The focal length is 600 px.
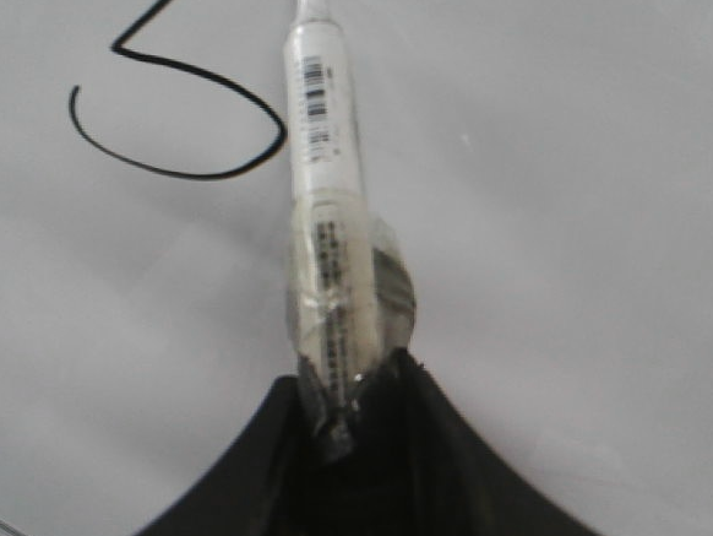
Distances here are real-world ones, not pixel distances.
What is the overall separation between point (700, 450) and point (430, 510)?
0.137 meters

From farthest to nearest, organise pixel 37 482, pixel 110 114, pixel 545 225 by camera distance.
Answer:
pixel 37 482, pixel 110 114, pixel 545 225

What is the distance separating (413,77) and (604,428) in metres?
0.115

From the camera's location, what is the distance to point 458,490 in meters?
0.075

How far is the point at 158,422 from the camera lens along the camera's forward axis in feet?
0.818

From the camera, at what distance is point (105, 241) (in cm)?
20.9

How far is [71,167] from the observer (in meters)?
0.198

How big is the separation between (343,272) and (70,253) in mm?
141

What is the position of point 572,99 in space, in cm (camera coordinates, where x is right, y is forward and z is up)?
(4.9, 13.9, 3.8)

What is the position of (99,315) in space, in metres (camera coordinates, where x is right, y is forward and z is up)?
(-0.097, 0.229, -0.018)

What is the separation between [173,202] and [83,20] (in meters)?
0.057

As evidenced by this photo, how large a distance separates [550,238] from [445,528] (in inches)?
4.04

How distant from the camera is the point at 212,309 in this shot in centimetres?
20.8

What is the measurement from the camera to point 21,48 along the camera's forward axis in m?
0.181

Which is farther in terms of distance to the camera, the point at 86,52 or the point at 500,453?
the point at 500,453

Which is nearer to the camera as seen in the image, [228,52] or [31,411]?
[228,52]

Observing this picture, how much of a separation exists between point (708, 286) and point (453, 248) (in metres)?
0.062

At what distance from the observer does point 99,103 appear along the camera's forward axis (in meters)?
0.182

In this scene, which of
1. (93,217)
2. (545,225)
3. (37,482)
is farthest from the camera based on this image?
(37,482)

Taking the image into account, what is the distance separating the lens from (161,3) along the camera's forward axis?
0.523 ft

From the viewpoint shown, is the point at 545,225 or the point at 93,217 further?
the point at 93,217

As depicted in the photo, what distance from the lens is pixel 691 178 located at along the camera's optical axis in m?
0.140

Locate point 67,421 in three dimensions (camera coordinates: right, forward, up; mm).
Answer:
(-129, 270, -68)
